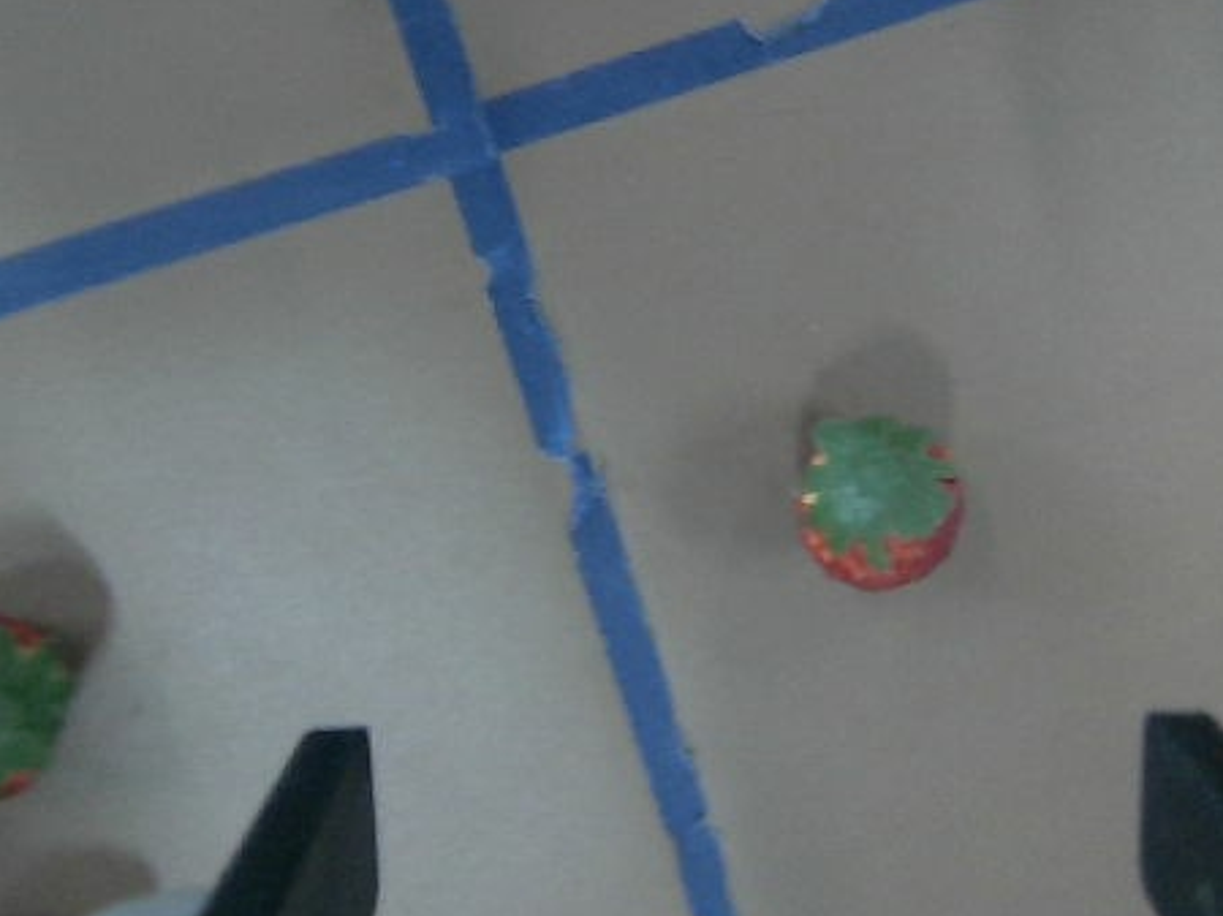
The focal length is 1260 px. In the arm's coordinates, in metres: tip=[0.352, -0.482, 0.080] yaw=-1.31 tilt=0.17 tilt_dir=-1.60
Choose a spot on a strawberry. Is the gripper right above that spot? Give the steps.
Strawberry: pixel (881, 506)
Spot straight below the gripper: (650, 530)
Offset right in the picture ~ 0.036 m
Offset up in the picture ~ 0.011 m
Picture right, in the arm's axes = (cos(yaw), sin(yaw)) = (cos(-1.31), sin(-1.31)) = (0.258, -0.966)
Picture up, in the arm's axes = (-sin(yaw), cos(yaw)) = (0.966, 0.258)
Move = offset right * picture right + offset up * picture up = 0.036 * (0.258, -0.966) + 0.011 * (0.966, 0.258) = (0.020, -0.032) m
Goal = tip + move = (0.352, -0.482) + (0.020, -0.032) = (0.372, -0.514) m
Length of the move = sqrt(0.020**2 + (-0.032)**2) = 0.038 m
Lined up (within 0.02 m)? 0.038 >= 0.02, so no
